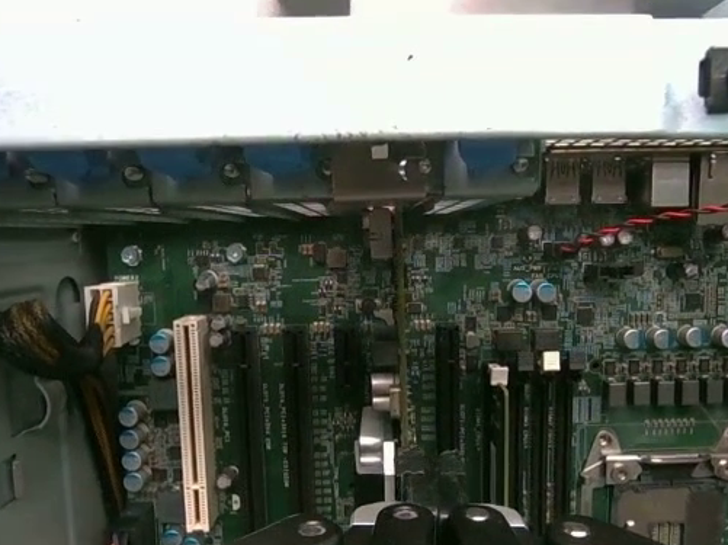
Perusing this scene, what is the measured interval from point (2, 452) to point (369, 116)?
0.17 metres

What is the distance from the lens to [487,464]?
234 mm

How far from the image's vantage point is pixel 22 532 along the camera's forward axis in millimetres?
185

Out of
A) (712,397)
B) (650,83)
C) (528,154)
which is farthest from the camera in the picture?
(712,397)

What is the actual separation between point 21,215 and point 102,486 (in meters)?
0.14

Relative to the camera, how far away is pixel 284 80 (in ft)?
0.27

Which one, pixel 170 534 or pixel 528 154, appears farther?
pixel 170 534

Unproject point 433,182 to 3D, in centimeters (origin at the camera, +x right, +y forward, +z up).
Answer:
(1.5, 12.3, 1.9)

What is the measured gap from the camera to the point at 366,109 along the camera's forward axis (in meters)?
0.08

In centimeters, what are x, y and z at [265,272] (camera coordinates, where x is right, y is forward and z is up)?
(-3.9, 23.3, 0.0)

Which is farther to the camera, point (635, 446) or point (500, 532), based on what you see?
point (635, 446)

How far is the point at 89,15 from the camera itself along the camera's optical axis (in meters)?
0.25

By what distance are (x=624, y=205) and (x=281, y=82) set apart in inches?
7.13

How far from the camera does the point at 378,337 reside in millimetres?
172

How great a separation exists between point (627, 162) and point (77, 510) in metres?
0.25

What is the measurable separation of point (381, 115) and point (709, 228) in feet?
0.67

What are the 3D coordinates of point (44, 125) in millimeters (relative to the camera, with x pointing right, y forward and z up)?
(-45, 83, 21)

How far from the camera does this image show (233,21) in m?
0.08

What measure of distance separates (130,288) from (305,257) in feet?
0.22

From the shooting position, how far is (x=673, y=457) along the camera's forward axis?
9.03 inches

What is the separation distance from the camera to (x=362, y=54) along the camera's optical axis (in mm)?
81

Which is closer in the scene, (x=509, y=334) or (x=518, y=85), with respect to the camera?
(x=518, y=85)

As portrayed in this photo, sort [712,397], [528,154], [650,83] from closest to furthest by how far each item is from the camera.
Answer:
1. [650,83]
2. [528,154]
3. [712,397]
